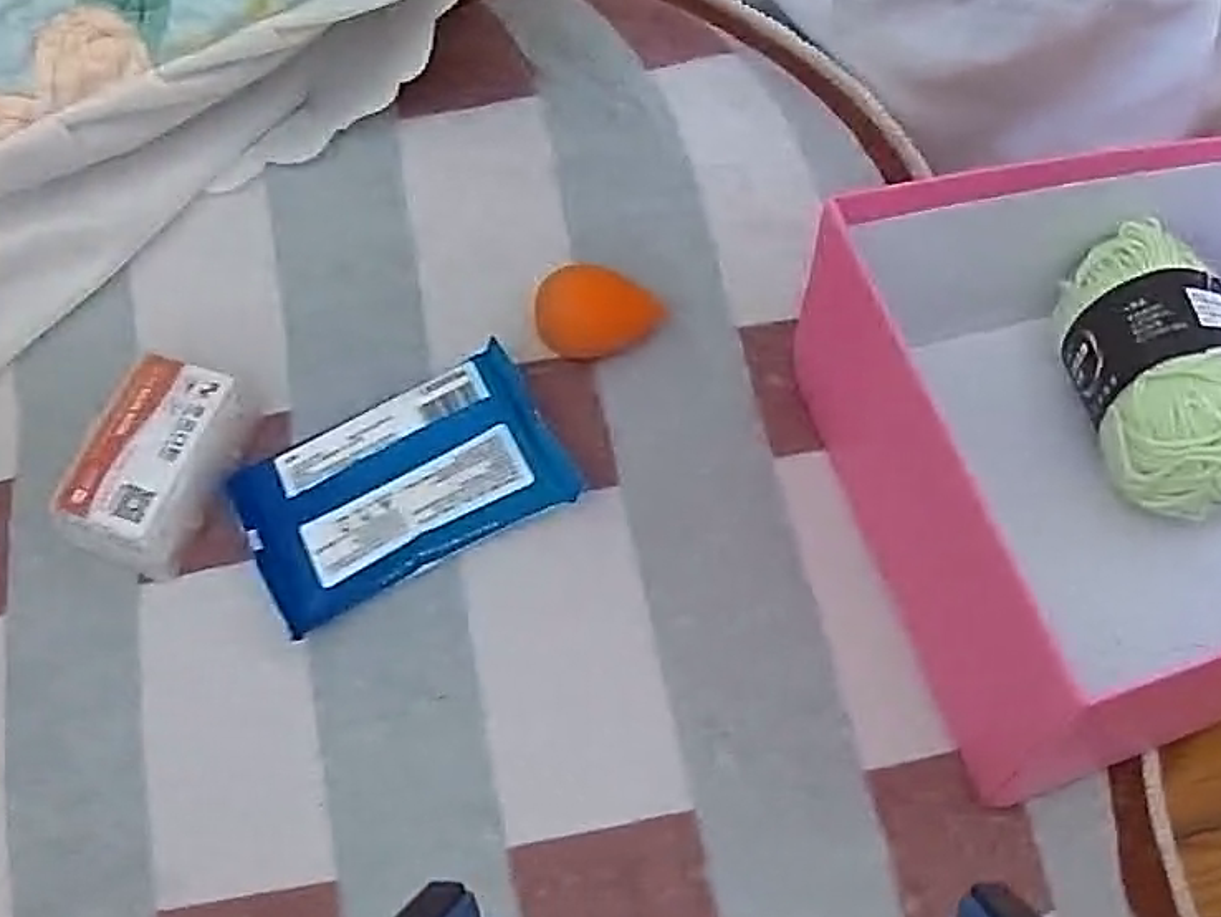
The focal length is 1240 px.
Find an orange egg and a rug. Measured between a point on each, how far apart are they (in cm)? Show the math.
Orange egg: pixel (596, 308), depth ≈ 49.0 cm
Rug: pixel (430, 793), depth ≈ 43.5 cm
Offset in the image plane ≈ 19.6 cm
Depth offset = 49.0 − 43.5 = 5.5 cm
Distance = √(offset in the image plane² + depth offset²) = √(19.6² + 5.5²) = 20.4 cm
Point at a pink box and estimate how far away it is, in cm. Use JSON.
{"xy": [1026, 661], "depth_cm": 36.3}
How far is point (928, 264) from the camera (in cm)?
46.7
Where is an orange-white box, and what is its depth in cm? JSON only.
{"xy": [149, 441], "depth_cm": 45.6}
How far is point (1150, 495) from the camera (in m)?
0.458
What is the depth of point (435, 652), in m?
0.457
